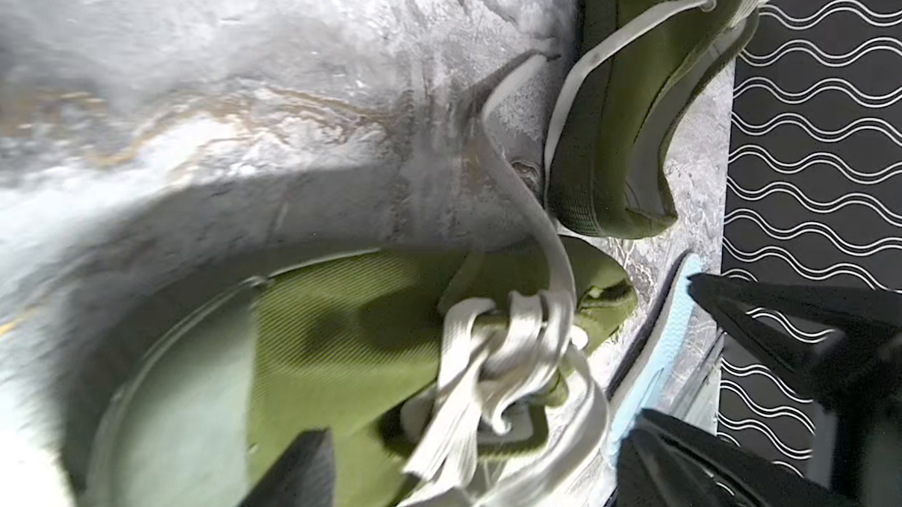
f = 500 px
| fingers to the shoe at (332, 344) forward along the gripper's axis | 5.9 cm. |
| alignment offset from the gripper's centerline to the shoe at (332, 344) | 4.7 cm left, 2.9 cm down. |
